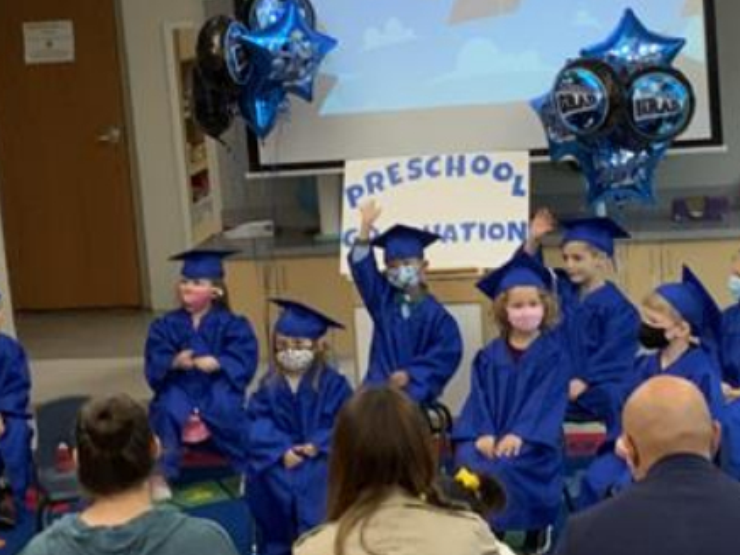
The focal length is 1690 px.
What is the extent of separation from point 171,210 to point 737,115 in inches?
142

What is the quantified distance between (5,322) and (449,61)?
283cm

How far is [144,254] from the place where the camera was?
422 inches

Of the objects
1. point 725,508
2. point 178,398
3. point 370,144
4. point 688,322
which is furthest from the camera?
point 370,144

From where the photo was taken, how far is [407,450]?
3211 millimetres

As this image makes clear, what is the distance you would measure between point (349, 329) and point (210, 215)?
101 inches

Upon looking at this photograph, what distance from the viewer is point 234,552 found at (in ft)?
10.4

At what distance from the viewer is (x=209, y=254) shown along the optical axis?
273 inches

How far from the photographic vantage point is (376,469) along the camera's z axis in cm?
320

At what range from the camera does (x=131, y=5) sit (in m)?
10.3

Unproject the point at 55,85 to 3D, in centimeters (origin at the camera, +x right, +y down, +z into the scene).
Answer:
(-199, -121, 1064)

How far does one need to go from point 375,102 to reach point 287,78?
25.2 inches

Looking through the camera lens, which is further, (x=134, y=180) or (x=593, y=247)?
(x=134, y=180)

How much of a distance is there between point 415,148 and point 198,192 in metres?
2.71

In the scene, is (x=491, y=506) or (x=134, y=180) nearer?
(x=491, y=506)

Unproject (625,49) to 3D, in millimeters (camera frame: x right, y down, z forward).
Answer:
(1165, -1038, 7697)

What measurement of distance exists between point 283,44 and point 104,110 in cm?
299

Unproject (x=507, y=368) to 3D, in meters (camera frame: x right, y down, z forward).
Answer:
(0.49, 0.32, 6.05)

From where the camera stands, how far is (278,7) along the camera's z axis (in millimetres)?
7964

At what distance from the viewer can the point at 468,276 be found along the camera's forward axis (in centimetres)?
746

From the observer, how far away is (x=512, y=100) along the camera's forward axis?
329 inches

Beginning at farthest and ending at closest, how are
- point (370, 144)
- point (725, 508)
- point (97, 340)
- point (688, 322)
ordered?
1. point (97, 340)
2. point (370, 144)
3. point (688, 322)
4. point (725, 508)

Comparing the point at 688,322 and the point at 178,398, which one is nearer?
the point at 688,322
